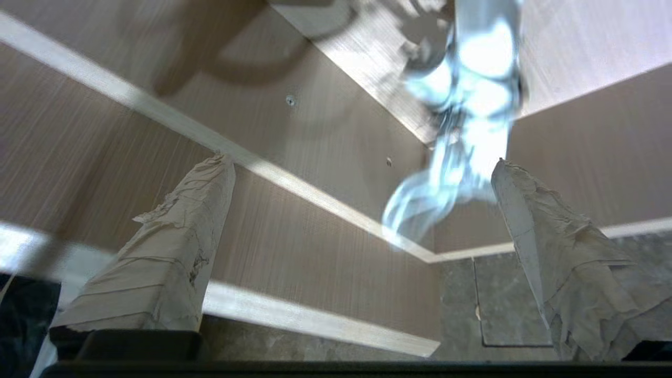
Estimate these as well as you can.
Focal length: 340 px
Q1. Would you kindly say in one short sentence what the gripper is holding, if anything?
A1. The gripper does not appear to be holding anything.

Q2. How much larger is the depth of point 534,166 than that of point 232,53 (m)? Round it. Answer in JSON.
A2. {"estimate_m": 0.06}

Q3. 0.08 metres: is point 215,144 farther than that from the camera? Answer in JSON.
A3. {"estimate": true}

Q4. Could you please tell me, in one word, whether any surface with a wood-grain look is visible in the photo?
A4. Yes

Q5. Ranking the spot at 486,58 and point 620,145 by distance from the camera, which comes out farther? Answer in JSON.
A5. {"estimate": "point 620,145"}

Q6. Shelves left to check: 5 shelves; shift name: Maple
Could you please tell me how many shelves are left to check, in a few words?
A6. 5 shelves

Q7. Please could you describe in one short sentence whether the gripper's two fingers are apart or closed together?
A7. The two fingers are apart.

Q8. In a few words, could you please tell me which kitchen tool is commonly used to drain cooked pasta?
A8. A colander

